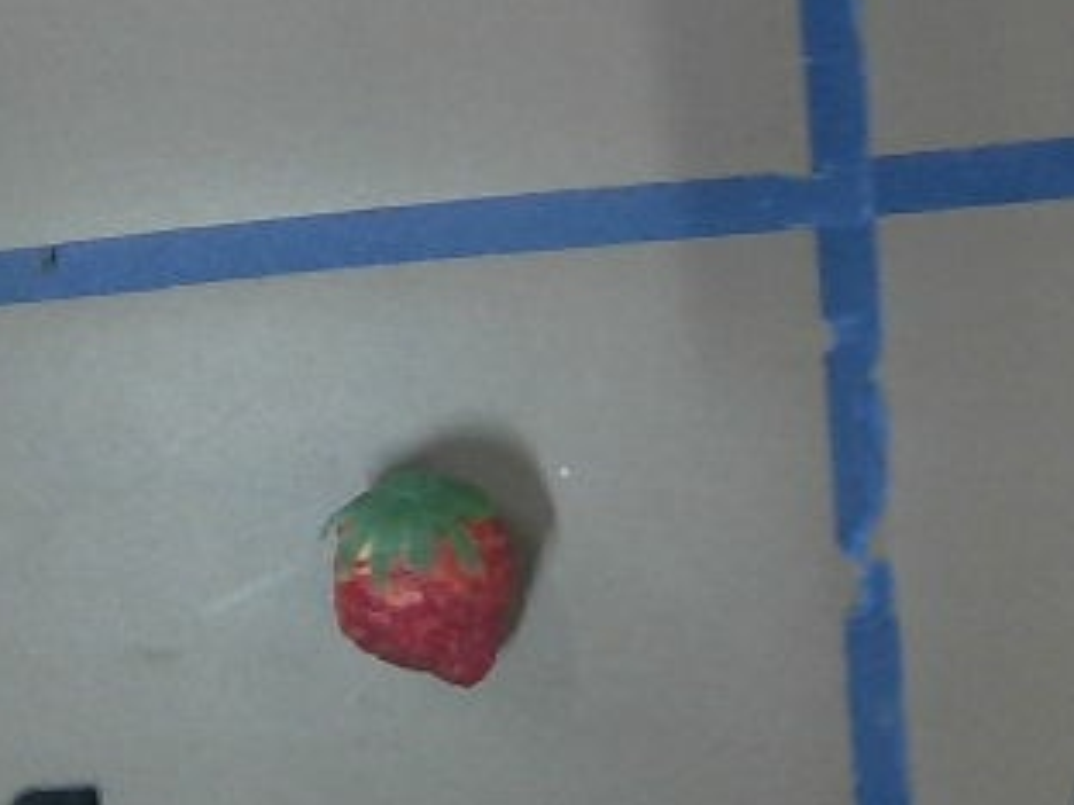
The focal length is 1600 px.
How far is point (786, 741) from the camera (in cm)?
27.8
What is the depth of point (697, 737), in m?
0.28
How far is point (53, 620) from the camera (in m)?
0.29
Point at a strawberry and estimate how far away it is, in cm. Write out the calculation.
Position in the image: (421, 548)
Opposite edges: (391, 663), (449, 479)
Apparent span = √((449 − 391)² + (663 − 479)²) = 193 px
True span ≈ 3.2 cm
Depth = focal length × true span ÷ apparent span = 1600 × 3.2 ÷ 193 = 26.5 cm
